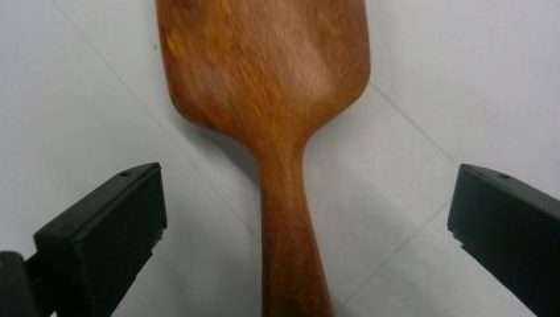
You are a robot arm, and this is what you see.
(1) Along the viewing direction, how far away is the point @ (x=278, y=99), in meters?
Solution: Roughly 0.102 m from the viewpoint.
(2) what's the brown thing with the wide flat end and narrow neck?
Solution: a wooden spatula
(3) What's the distance to the spot at (x=391, y=138) from the camera position, in meters?
Solution: Approximately 0.139 m.
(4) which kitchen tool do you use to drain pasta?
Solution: a colander
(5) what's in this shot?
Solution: A brown wooden spatula lies on a white surface with thin lines on it, between two dark gripper fingers.
(6) depth of the spot at (x=361, y=103)
(in meters)
Solution: 0.142 m from the camera.
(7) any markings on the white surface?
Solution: Yes, thin straight grey lines run diagonally across it.
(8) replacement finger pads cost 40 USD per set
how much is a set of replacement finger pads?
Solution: 40 USD
